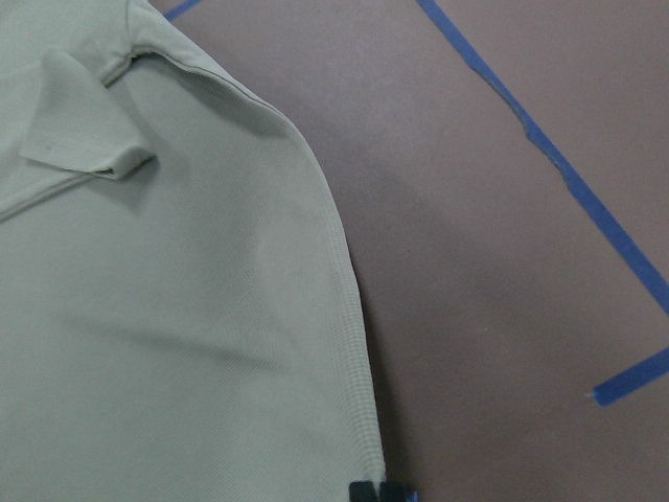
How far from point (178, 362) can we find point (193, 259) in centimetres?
6.7

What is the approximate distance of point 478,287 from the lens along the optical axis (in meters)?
0.272

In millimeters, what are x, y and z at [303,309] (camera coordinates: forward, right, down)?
(291, -19, 36)

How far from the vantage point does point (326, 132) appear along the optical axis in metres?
0.329

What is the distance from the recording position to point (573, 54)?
303 millimetres

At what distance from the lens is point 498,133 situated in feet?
0.981

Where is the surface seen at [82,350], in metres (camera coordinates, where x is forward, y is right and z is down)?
(0.317, -0.167, 0.067)

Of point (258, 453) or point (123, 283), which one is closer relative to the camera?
point (258, 453)

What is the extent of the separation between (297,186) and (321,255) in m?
0.053

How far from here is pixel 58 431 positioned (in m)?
0.304

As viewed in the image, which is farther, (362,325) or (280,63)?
(280,63)

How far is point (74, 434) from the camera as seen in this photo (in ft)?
0.988

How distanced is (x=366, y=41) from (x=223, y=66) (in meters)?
0.111

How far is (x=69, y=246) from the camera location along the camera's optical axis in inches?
13.64

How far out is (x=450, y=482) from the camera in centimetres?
24.5

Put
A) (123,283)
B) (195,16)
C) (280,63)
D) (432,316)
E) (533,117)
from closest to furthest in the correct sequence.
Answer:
(432,316), (533,117), (123,283), (280,63), (195,16)

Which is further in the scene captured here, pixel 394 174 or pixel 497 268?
pixel 394 174

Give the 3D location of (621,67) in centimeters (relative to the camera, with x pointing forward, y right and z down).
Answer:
(29.3, 17.4, -11.1)

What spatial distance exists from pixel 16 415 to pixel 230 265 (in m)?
0.171

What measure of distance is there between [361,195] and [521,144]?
0.333 ft

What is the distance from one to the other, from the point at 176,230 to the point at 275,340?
4.25 inches

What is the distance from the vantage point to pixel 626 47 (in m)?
0.296

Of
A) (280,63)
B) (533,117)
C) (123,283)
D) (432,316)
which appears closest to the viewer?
(432,316)
